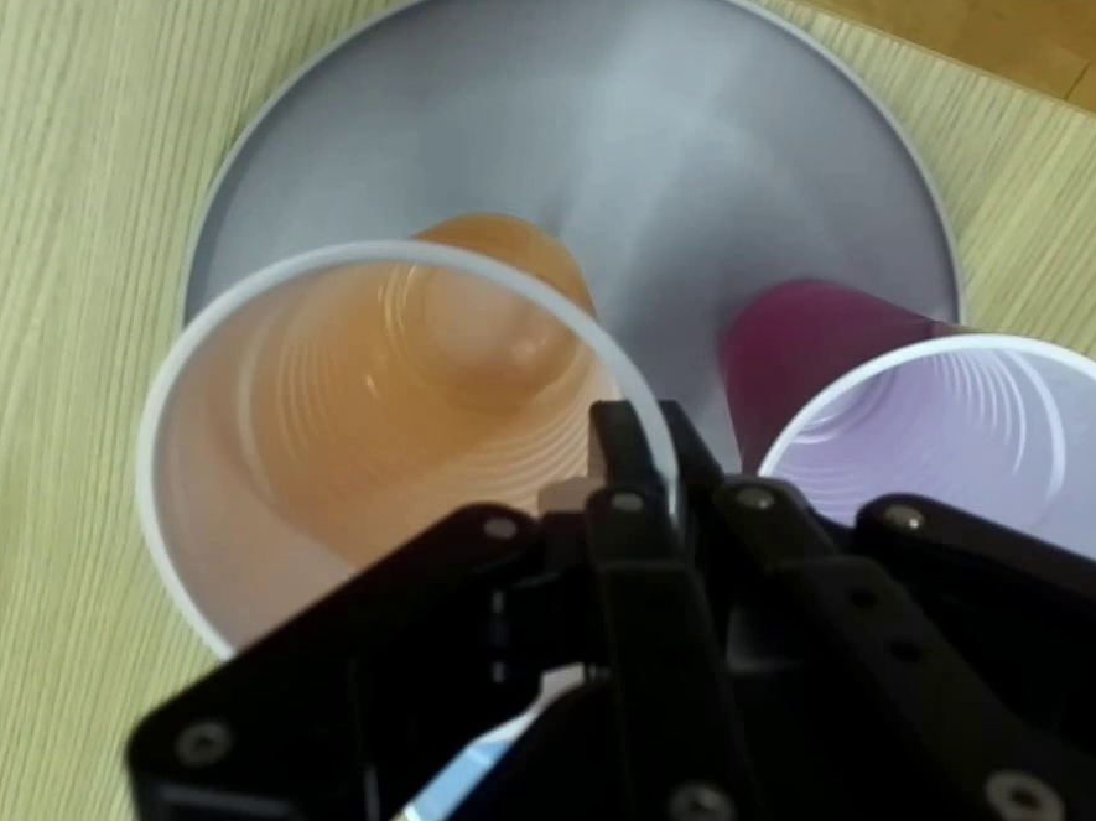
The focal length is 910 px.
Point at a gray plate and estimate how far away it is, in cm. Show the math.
Position in the image: (585, 98)
Edges: (268, 104), (958, 290)
Size in pixels = sqrt((958 - 268)^2 + (290 - 104)^2) = 715 px
Actual size ≈ 23.8 cm
Depth = focal length * actual size / size in pixels = 910 * 23.8 / 715 = 30.3 cm
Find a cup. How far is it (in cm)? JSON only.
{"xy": [888, 401], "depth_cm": 31.2}
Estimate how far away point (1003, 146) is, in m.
0.292
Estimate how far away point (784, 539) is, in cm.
11.6
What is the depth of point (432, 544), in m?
0.117
